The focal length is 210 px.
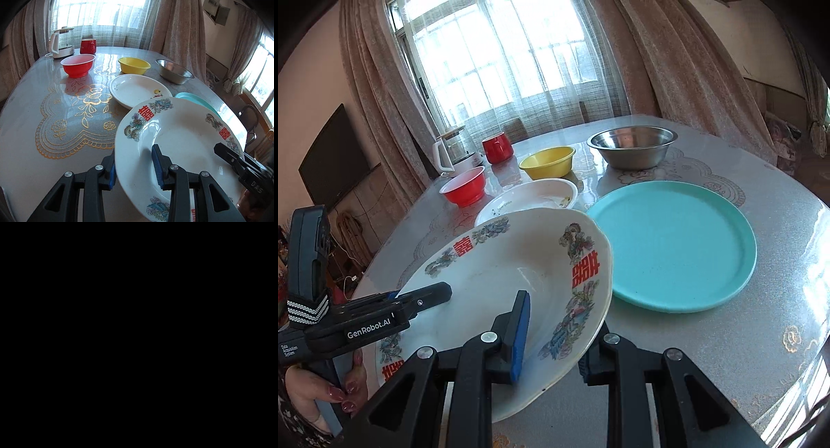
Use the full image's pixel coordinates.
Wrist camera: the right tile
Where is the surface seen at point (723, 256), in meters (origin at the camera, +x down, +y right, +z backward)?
(0.016, 0.174, -0.157)

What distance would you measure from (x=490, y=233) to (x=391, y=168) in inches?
49.33

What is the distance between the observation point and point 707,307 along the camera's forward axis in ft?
0.400

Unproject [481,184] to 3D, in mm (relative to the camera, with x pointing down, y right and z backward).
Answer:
(-122, -145, -431)

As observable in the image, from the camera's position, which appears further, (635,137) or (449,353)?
(635,137)

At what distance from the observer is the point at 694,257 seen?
0.172m

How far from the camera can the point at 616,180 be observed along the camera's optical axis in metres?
0.336

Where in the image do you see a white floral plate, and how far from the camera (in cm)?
[533,200], 34.2 cm

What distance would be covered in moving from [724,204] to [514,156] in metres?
0.605

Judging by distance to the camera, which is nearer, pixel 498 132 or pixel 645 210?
pixel 645 210

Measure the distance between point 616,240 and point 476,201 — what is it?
0.330 metres

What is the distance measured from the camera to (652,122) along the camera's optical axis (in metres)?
0.596

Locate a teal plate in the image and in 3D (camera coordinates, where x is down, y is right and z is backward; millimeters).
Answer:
(674,241), at (1, 133, -195)

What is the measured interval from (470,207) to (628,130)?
37.6cm

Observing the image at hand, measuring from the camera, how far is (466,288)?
0.580 ft

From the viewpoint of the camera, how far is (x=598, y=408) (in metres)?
0.106

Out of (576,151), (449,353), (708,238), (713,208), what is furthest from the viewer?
(576,151)

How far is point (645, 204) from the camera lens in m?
0.253

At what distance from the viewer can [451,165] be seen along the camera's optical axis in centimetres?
63.3
